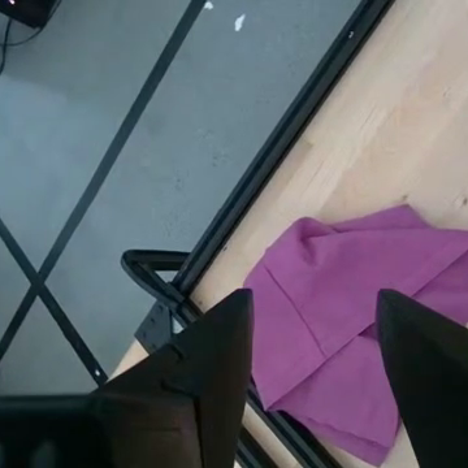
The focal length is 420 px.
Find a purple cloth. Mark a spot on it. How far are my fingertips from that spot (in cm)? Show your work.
Where the fingertips would meet: pixel (318, 312), depth ≈ 11.0 cm
Purple cloth: pixel (320, 274), depth ≈ 37.5 cm
Forward = object depth − fingertip depth = 37.5 − 11.0 = 26.5 cm
Right of the fingertips ≈ 2.7 cm
Down from the fingertips ≈ 1.3 cm
Straight-line distance = √(forward² + right² + down²) = √(26.5² + 2.7² + 1.3²) = 26.7 cm
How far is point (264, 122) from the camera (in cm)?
141.3
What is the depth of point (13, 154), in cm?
210.5
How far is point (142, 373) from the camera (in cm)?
6.4
